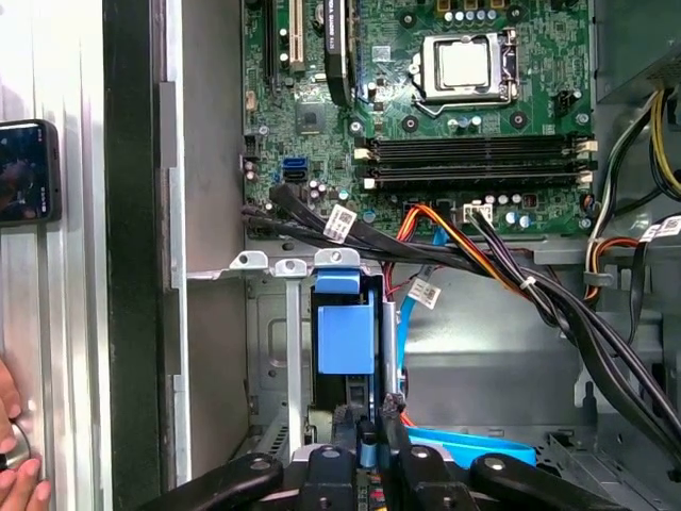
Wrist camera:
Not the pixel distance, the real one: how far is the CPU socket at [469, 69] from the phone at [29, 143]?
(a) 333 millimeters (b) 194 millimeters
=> (a)
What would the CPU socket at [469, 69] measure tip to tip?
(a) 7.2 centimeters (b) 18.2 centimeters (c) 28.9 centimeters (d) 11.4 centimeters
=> (a)
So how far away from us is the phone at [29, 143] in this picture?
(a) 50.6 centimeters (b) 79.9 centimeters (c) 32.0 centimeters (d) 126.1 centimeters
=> (c)
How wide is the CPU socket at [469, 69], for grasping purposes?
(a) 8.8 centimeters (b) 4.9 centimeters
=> (b)
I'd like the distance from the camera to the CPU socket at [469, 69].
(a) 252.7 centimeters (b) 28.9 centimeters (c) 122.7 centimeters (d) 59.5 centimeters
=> (b)
